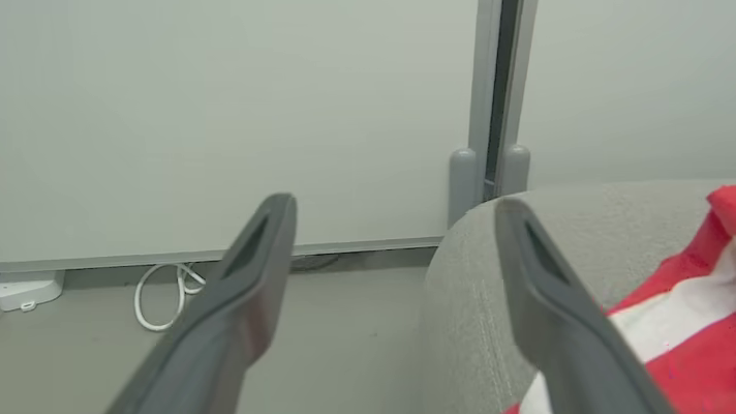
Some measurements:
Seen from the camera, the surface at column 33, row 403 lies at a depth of 697 millimeters.
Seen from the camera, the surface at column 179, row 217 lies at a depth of 776 millimeters.
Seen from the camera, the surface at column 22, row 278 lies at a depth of 846 millimeters.
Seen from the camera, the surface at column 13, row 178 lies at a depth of 728 millimeters.
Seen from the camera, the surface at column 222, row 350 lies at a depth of 78 millimeters.
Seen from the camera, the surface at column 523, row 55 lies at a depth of 643 millimeters.
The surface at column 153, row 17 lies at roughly 606 millimeters from the camera.
